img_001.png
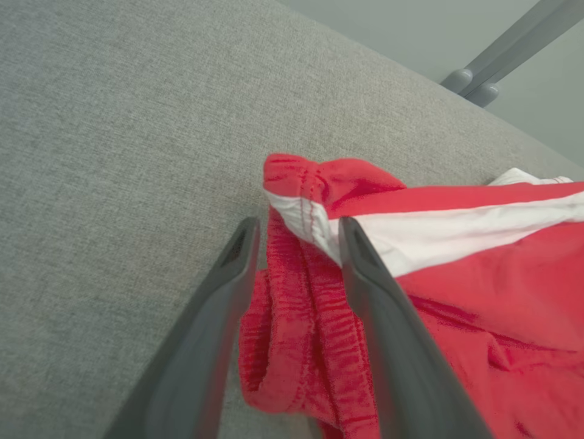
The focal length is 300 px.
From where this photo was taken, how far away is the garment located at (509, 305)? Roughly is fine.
The camera sees the garment located at (509, 305) at a depth of 0.16 m.
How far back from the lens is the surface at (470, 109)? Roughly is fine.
The surface at (470, 109) has a depth from the camera of 0.26 m.
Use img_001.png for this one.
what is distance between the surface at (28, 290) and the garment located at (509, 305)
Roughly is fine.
In the real scene, the surface at (28, 290) and the garment located at (509, 305) are separated by 0.23 m, point to point.
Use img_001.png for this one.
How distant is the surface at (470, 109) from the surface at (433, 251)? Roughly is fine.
Straight-line distance, the surface at (433, 251) to the surface at (470, 109): 0.18 m.
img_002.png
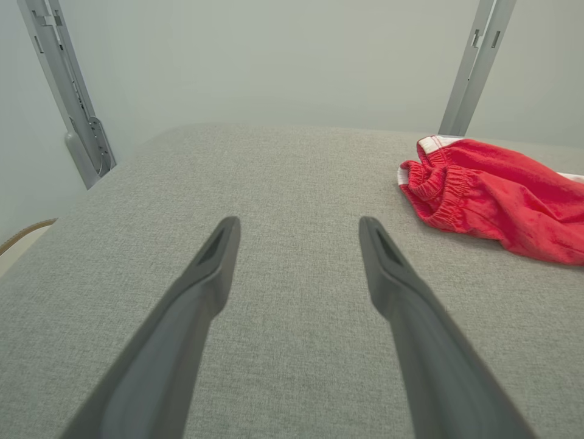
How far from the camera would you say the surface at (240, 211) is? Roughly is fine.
In this image, the depth of the surface at (240, 211) is roughly 0.30 m.
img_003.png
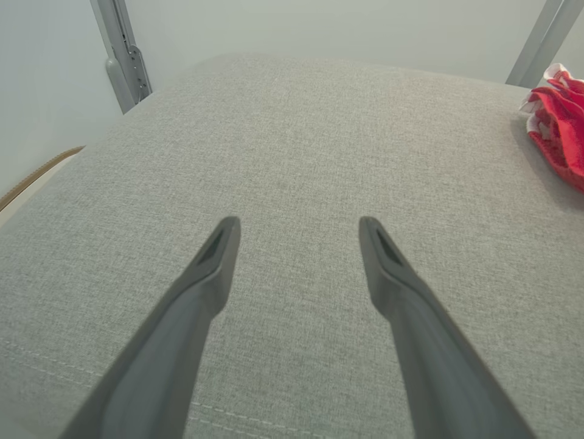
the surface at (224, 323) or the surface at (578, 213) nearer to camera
Between the surface at (224, 323) and the surface at (578, 213), the one that comes first in depth is the surface at (224, 323).
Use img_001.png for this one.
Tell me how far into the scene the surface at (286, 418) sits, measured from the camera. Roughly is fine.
The surface at (286, 418) lies at roughly 0.13 m from the camera.
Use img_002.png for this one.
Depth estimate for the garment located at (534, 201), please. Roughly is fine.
From the look of it, the garment located at (534, 201) is 0.27 m from the camera.
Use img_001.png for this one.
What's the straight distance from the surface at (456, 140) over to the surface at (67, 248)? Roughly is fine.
A straight line from the surface at (456, 140) to the surface at (67, 248) would be 0.26 m long.
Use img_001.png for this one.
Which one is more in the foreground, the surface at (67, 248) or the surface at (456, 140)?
When the surface at (67, 248) and the surface at (456, 140) are compared by distance to the camera, the closer is the surface at (67, 248).
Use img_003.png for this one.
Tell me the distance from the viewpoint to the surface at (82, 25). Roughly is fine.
The depth of the surface at (82, 25) is 0.59 m.
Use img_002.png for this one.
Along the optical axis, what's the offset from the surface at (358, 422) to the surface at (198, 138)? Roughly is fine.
The offset in depth of the surface at (198, 138) relative to the surface at (358, 422) is 0.28 m.
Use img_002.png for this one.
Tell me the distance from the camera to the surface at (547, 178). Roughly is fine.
The surface at (547, 178) has a depth from the camera of 0.27 m.
